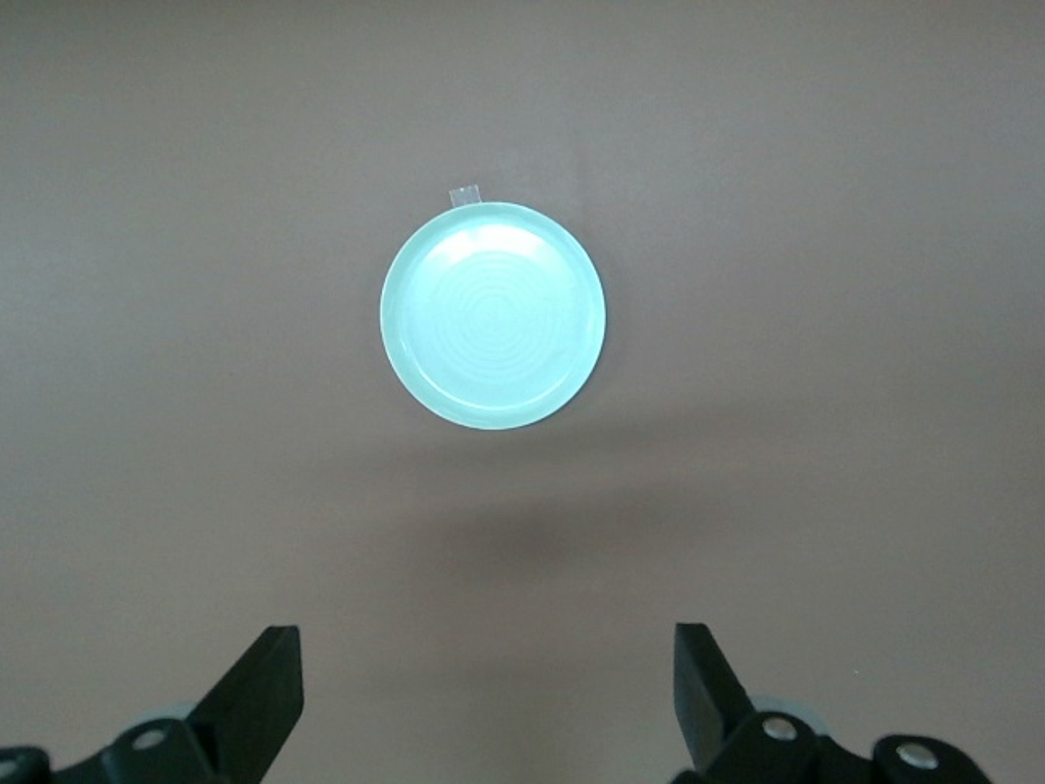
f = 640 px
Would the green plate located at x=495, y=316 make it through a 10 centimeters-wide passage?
No

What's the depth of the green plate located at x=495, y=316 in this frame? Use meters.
It's roughly 0.531 meters from the lens.

